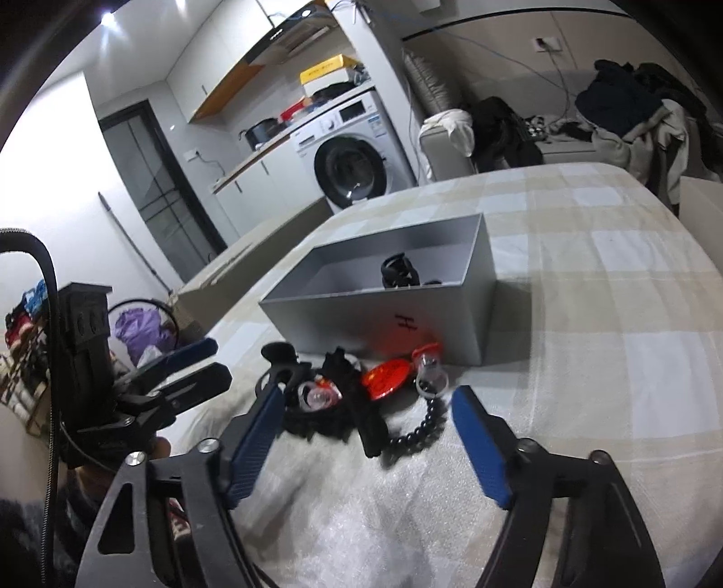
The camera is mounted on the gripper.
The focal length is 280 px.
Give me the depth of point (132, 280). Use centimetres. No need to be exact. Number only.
112
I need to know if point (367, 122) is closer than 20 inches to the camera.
no
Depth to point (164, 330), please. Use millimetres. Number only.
1110
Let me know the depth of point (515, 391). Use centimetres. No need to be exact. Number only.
14
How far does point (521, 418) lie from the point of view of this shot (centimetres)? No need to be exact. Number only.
13
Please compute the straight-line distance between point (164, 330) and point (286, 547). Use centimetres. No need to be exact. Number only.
139
